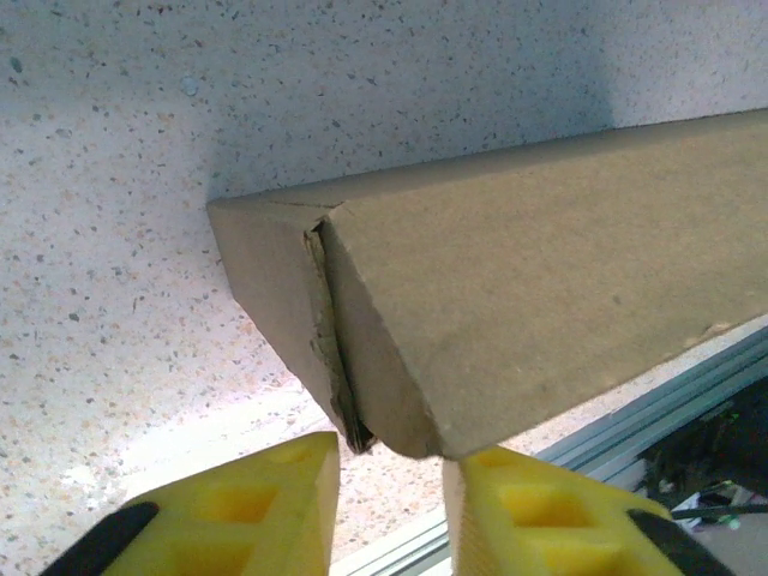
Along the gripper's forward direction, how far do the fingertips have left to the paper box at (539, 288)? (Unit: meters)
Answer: 0.009 meters
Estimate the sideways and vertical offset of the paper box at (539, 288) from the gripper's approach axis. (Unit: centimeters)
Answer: right: 2.7 centimeters and up: 3.4 centimeters
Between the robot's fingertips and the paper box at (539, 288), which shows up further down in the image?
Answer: the robot's fingertips
